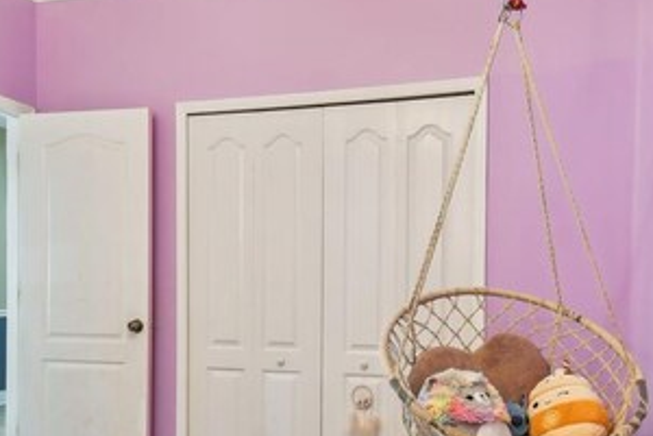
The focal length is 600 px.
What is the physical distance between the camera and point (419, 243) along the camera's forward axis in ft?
8.92

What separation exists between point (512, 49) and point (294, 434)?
6.68ft

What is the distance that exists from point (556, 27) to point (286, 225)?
4.90 ft

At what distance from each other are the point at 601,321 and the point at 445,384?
1.04m

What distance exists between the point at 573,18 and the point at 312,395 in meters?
2.04

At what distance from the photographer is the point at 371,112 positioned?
2857 mm

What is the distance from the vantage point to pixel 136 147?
3.15 meters

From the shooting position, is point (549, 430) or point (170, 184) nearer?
point (549, 430)

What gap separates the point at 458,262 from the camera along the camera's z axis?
104 inches

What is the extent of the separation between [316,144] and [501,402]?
5.33 feet

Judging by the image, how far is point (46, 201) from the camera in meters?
3.26

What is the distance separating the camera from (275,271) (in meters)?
2.95

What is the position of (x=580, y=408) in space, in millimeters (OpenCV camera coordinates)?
(712, 533, 1570)

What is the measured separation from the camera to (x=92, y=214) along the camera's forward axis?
10.4ft

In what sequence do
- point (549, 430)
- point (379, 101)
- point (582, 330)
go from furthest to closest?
point (379, 101) → point (582, 330) → point (549, 430)

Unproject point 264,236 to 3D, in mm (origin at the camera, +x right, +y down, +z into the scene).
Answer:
(-295, 107, 2992)

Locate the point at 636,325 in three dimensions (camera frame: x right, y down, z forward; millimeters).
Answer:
(1284, 447, 2342)

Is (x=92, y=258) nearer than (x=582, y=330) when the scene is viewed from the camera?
No

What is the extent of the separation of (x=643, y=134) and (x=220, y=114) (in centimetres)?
196

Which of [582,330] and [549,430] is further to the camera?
[582,330]

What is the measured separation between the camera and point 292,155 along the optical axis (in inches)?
118

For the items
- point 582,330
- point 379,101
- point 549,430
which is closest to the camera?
point 549,430

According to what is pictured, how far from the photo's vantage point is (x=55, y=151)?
10.8ft
